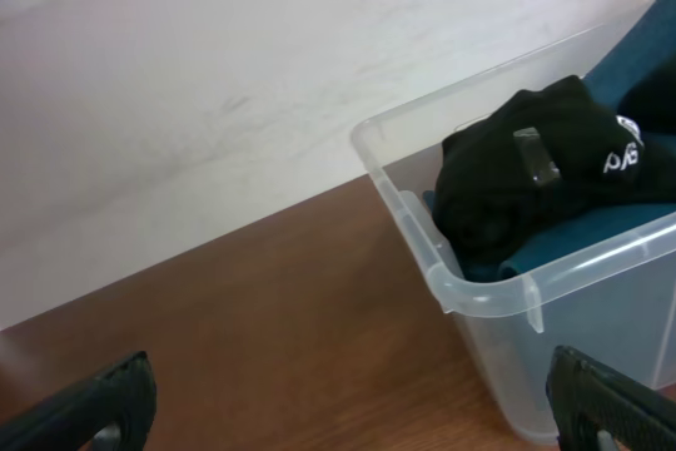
Could you work out how far sideways the hand must move to line up with the black garment located at (496, 206)?
Options: right: 81mm | left: 81mm
=> right: 81mm
Robot, how far forward along the gripper's axis is the black garment located at (496, 206) from your fingertips?
Options: 140mm | 293mm | 611mm
=> 140mm
